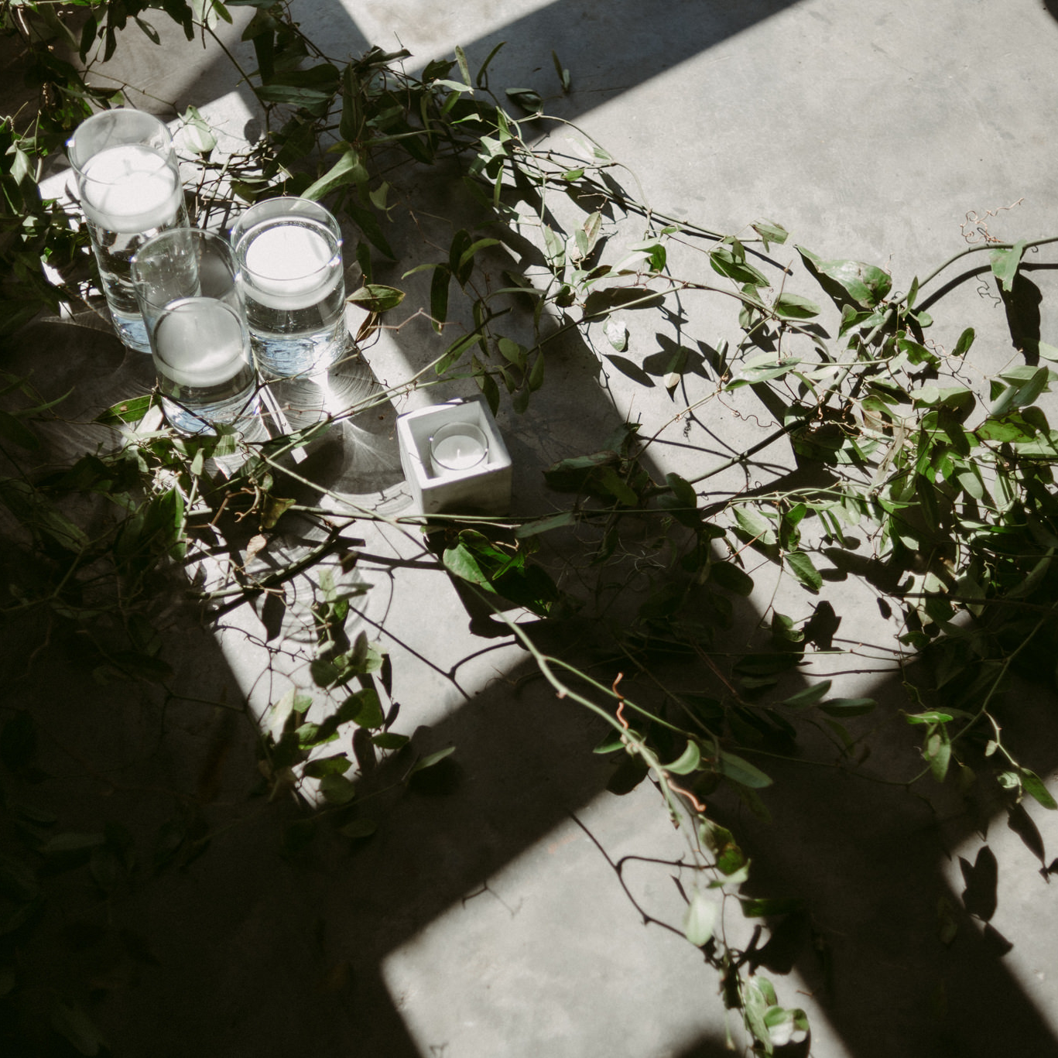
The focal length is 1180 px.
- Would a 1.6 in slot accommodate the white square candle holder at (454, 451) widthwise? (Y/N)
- N
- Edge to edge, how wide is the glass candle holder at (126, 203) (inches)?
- That'd be about 2.9 in.
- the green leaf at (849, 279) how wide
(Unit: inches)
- Close to 1.4 in.
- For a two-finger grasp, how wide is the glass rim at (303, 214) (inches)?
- Approximately 3.2 in.
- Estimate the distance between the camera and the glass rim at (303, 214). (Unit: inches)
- Estimated at 33.5 in.
